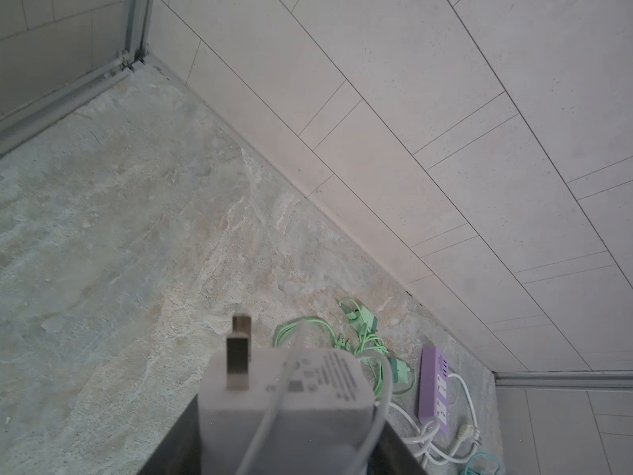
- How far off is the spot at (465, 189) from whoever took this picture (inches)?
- 19.9 inches.
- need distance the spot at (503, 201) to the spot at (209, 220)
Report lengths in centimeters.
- 49.4 centimeters.
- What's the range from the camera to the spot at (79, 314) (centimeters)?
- 25.1 centimeters.
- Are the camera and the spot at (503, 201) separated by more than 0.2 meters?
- Yes.
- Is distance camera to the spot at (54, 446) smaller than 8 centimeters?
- No.
